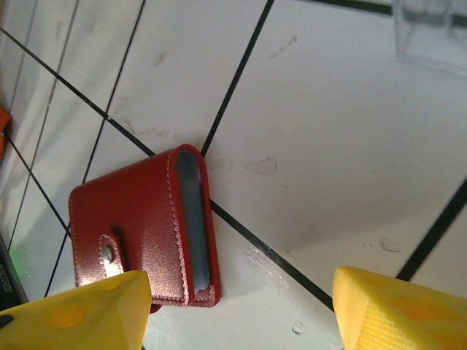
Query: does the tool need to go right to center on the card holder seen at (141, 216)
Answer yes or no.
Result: No
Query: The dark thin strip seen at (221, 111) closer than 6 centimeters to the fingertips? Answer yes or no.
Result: No
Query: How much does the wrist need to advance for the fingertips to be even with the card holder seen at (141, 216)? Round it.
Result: Close to 2 inches.
